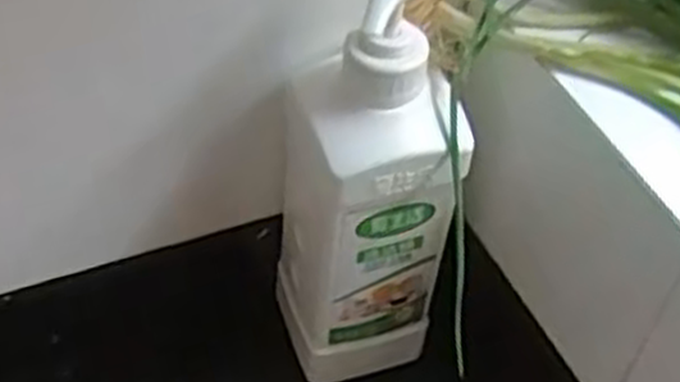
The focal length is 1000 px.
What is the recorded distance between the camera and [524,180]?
23.78 inches

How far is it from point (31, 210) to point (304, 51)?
0.168 metres

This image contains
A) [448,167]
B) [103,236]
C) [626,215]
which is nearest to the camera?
[448,167]

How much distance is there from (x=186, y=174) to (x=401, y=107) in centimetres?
13.6

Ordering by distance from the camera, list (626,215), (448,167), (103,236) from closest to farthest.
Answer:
(448,167)
(103,236)
(626,215)

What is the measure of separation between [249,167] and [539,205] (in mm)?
179

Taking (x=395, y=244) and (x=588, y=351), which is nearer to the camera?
(x=395, y=244)

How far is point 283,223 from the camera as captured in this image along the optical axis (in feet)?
1.999

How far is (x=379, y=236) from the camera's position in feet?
1.710

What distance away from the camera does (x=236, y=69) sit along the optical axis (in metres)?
0.506

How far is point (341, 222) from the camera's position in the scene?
49.8 cm

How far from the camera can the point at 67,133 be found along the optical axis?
0.489 meters

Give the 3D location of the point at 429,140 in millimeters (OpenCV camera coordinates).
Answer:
(42, -24, 480)

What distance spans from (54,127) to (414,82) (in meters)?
0.178

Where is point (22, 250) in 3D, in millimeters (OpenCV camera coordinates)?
(-176, 33, 538)

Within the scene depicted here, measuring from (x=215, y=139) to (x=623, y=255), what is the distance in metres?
0.263

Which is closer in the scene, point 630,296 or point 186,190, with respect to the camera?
point 186,190

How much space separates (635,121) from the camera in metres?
0.477

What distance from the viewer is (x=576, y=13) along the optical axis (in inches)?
20.58

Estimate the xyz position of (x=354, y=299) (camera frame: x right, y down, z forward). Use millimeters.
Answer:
(8, 60, 560)

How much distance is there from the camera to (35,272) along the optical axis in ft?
1.822

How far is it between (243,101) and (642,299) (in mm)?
281

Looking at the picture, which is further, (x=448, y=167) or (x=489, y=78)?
(x=489, y=78)
